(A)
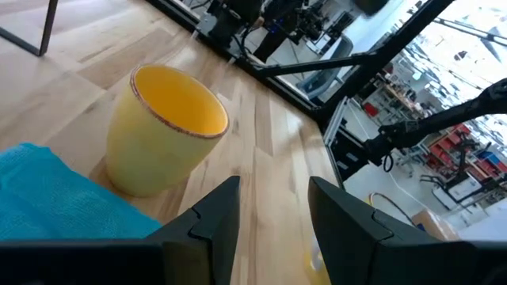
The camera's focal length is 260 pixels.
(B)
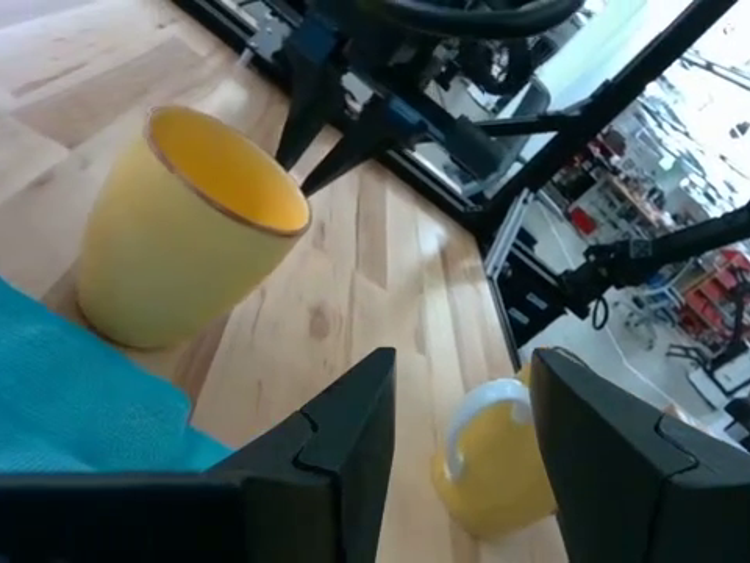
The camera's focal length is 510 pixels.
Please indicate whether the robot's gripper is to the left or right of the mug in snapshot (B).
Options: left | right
right
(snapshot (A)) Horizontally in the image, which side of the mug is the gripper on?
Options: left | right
right
